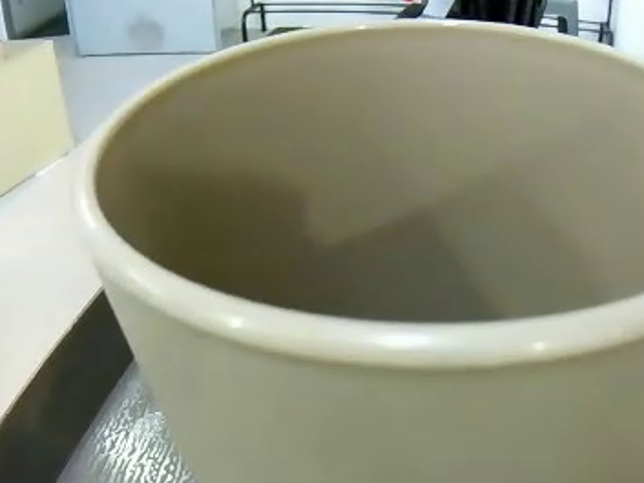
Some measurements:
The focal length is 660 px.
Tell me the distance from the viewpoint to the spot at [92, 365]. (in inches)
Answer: 10.6 in.
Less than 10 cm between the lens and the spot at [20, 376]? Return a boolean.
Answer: False
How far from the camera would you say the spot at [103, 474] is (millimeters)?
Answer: 235 mm.
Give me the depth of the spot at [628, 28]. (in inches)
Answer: 126.6 in.
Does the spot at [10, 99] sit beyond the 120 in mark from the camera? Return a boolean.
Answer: False
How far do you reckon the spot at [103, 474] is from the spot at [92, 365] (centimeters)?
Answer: 5.1 cm.
